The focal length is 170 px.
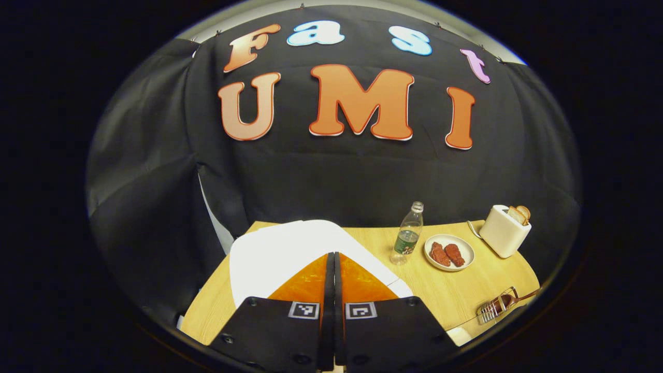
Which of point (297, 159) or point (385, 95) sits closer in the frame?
point (385, 95)

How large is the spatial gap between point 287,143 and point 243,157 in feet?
0.727

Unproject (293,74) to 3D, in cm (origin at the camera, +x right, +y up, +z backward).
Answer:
(-12.7, 43.3, -42.0)

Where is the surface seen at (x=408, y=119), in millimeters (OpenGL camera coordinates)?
(256, 259, -460)

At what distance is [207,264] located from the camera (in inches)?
28.74

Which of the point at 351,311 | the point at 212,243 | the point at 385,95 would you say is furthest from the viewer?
the point at 212,243

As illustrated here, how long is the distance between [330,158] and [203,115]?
0.678 metres

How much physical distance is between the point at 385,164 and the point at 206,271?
1213mm

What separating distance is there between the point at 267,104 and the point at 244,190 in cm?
46.2

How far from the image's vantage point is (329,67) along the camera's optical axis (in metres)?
0.400

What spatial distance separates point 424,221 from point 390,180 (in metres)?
0.284

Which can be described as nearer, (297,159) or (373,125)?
(373,125)

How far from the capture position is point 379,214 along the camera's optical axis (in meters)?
0.627

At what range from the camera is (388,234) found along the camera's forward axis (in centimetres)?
59.5

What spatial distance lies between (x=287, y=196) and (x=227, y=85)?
62.0 cm

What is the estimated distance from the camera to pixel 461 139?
46.0cm

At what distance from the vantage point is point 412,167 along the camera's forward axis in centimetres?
53.3

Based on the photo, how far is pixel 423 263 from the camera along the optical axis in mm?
418

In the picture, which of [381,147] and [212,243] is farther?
[212,243]

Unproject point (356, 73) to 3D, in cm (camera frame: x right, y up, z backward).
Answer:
(7.9, 41.7, -40.6)

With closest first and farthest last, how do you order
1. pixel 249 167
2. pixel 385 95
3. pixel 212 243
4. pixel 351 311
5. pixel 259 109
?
pixel 351 311
pixel 385 95
pixel 259 109
pixel 249 167
pixel 212 243

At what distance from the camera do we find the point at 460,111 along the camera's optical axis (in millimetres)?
417

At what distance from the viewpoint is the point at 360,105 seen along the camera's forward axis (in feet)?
1.481
